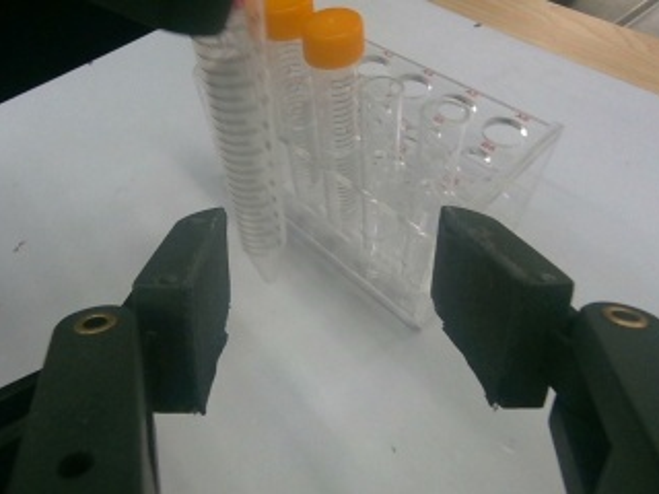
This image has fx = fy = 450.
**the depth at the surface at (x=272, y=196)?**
The camera sees the surface at (x=272, y=196) at a depth of 13cm.

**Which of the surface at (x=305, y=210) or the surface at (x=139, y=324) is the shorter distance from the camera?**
Of the surface at (x=305, y=210) and the surface at (x=139, y=324), nearest the camera position is the surface at (x=139, y=324).

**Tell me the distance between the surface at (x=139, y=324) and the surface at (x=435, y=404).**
The real-world distance between the surface at (x=139, y=324) and the surface at (x=435, y=404) is approximately 15cm.

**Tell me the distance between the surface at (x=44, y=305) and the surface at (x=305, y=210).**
Measured point to point, the surface at (x=44, y=305) and the surface at (x=305, y=210) are 15cm apart.

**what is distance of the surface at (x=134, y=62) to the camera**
The camera depth at the surface at (x=134, y=62) is 36cm.

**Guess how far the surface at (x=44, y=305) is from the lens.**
The camera sees the surface at (x=44, y=305) at a depth of 23cm.

